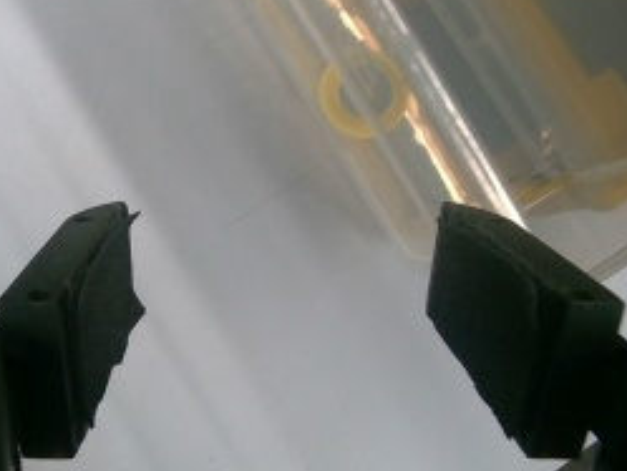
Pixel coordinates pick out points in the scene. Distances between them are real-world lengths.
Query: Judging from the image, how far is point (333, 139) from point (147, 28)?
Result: 159 millimeters.
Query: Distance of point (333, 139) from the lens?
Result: 410 millimeters.
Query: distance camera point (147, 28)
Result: 387 millimeters.
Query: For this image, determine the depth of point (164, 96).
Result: 387 millimeters.
